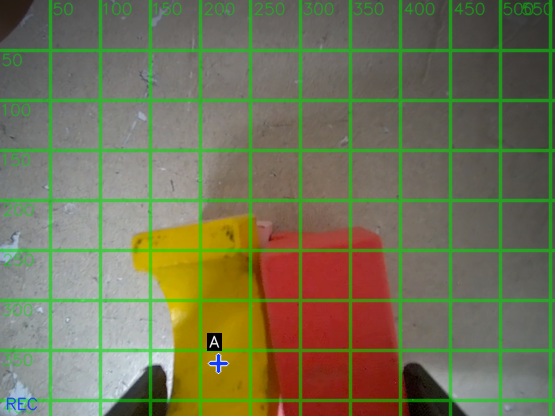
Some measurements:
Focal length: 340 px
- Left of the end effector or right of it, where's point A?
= left
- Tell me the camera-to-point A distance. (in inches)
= 3.5
